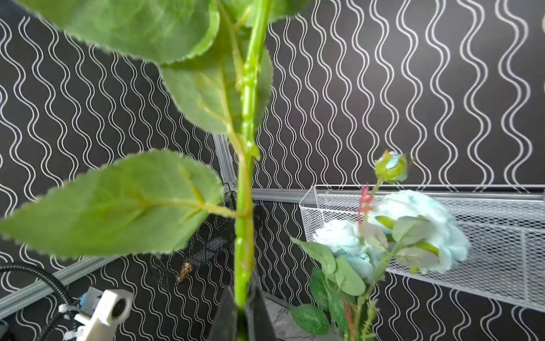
- depth from camera for the point at (474,299)
Measure in centimetres. A rough figure will do. Use a full sentence.
- The point at (474,299) sits 50 cm from the camera.
- how far is the point at (292,44) from the point at (152,285) in real life
Measure in centimetres. A rough figure will do. Use a full sentence.
- The distance separating the point at (152,285) and the point at (292,44) is roughly 75 cm.
- Measure how far the point at (416,16) and the point at (474,299) are from each other. Measure in centimetres. A rough figure will do. Use a full sentence.
- The vector from the point at (416,16) to the point at (474,299) has a length of 51 cm.
